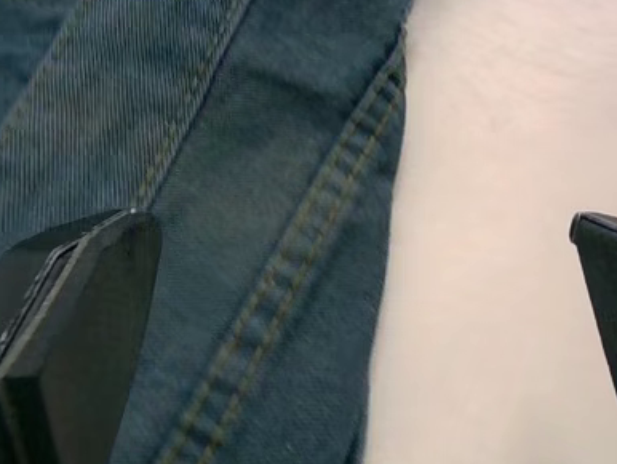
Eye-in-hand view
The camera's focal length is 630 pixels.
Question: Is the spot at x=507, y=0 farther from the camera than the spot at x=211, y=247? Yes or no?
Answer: yes

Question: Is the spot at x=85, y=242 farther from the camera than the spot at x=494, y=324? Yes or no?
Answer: no

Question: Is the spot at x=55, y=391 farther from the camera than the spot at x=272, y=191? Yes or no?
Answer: no

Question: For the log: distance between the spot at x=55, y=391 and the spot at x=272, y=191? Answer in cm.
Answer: 11

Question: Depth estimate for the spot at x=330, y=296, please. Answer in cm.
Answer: 16

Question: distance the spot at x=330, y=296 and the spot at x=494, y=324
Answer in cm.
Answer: 4

